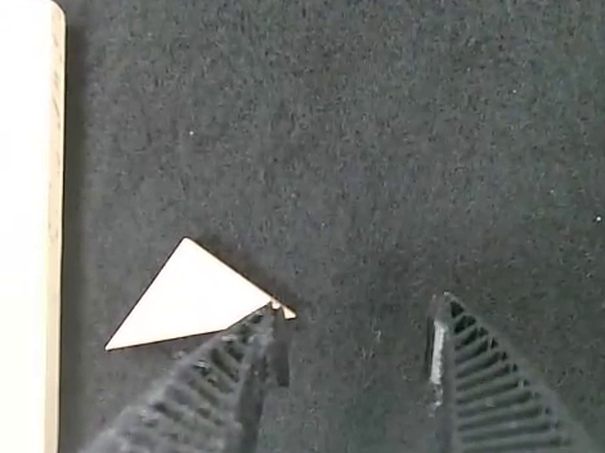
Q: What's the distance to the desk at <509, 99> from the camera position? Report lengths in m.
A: 0.170
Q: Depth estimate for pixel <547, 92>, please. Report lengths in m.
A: 0.171
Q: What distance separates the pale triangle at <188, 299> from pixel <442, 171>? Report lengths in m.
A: 0.080
